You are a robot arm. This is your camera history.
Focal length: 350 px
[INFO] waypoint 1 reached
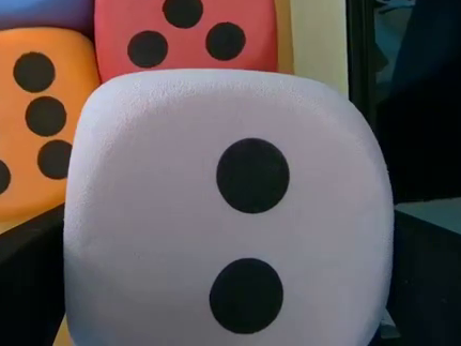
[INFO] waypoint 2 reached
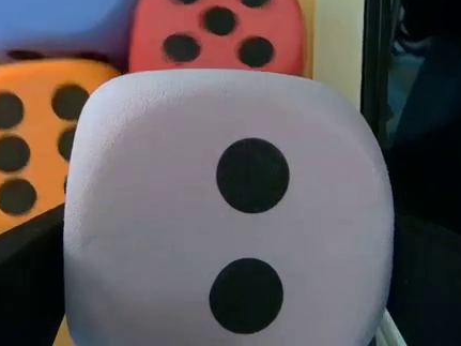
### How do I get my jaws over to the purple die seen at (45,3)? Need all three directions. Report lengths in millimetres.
Shift 77 millimetres to the left, 67 millimetres up and 82 millimetres forward.

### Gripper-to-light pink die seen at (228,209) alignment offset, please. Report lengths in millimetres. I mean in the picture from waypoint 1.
That's 0 millimetres to the right and 15 millimetres up.

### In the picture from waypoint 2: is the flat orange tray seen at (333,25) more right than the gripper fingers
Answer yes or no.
Yes.

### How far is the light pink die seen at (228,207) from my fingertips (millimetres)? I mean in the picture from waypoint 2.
The fingertips are 28 millimetres from the light pink die seen at (228,207).

